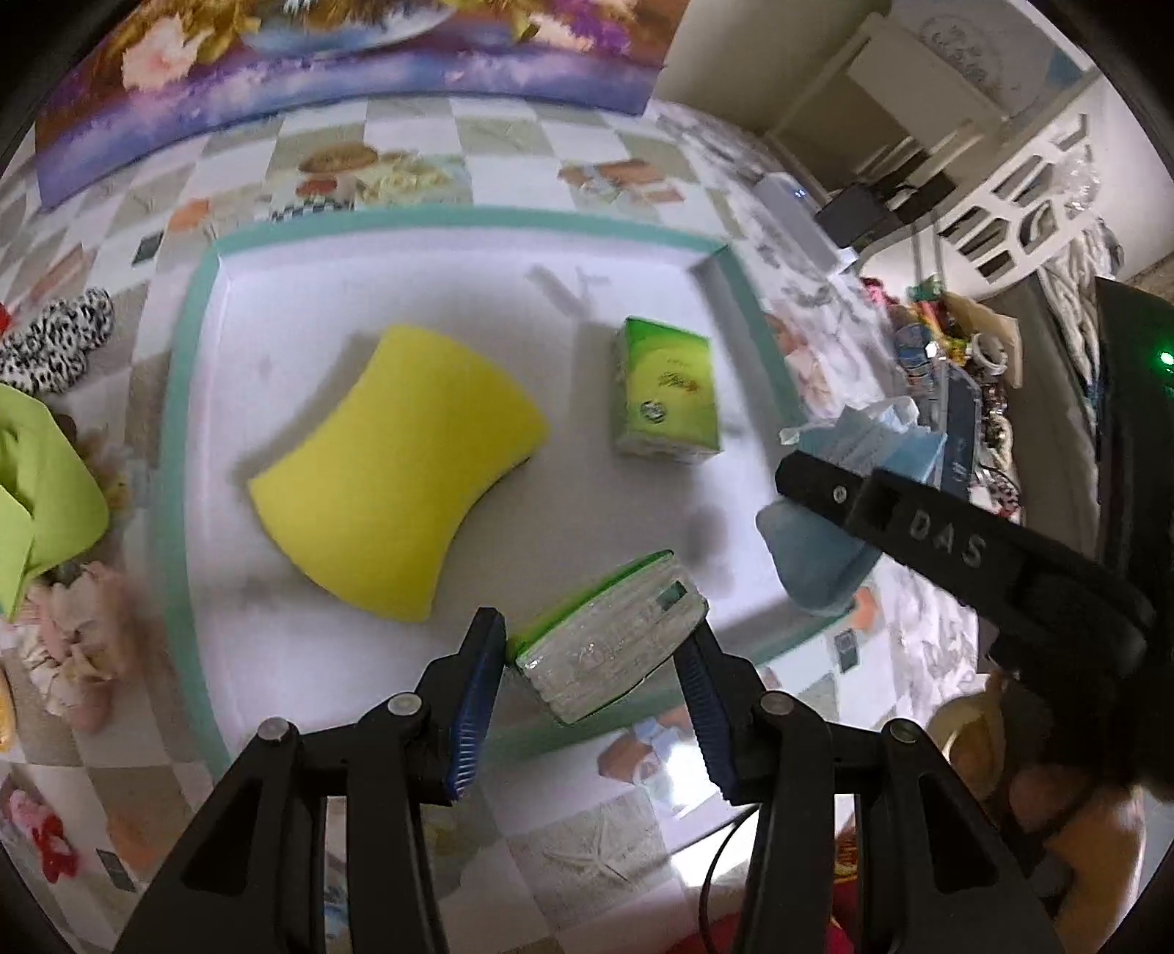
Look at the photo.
Query: In this photo, which way should my eyes move to go from the sponge to the tissue pack, left or right?
Result: right
Query: If the tissue pack were nudged slightly to the right from the camera's view, would the tissue pack and the sponge end up closer together or further apart?
Result: further apart
